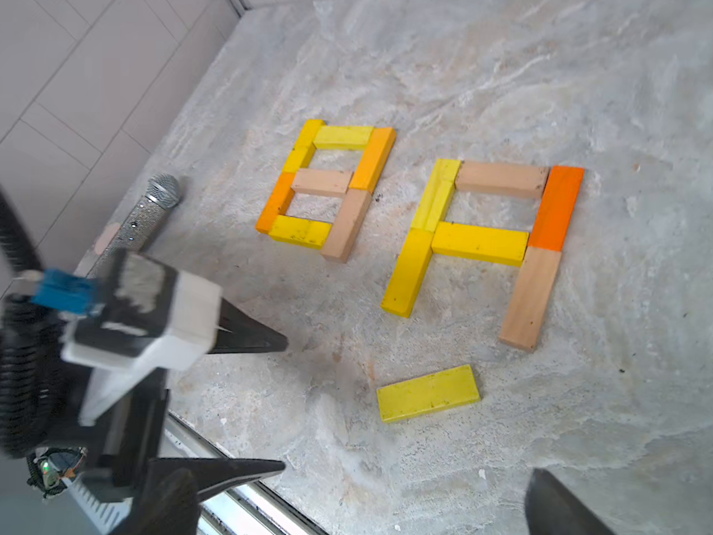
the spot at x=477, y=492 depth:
0.303 m
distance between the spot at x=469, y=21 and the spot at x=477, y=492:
0.547 m
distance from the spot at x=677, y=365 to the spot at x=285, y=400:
0.347 m
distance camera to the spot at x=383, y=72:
0.560 m
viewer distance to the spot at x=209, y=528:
0.371 m
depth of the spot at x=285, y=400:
0.401 m
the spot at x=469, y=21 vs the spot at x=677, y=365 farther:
the spot at x=469, y=21
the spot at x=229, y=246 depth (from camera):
0.530 m
